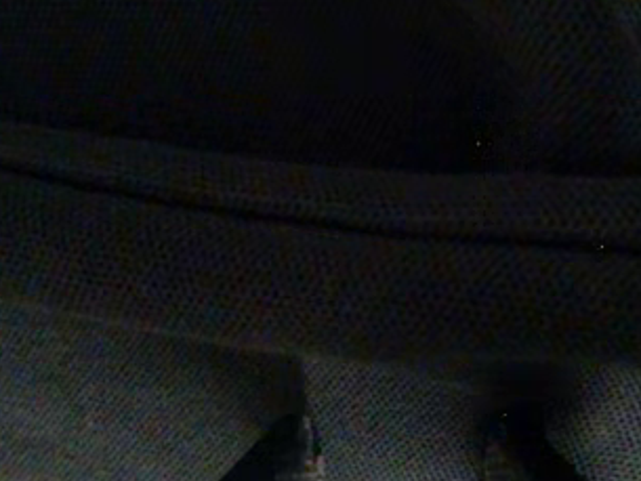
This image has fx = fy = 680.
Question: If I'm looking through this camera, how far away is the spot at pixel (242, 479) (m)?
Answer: 0.075 m.

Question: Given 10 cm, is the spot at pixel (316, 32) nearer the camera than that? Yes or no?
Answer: Yes.

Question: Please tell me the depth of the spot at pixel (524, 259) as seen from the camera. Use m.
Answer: 0.069 m.

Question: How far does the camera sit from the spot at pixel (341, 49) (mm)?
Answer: 77 mm.

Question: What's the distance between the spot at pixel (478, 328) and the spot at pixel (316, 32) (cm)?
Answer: 3.8 cm.

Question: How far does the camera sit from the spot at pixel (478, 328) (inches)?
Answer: 2.8 in.

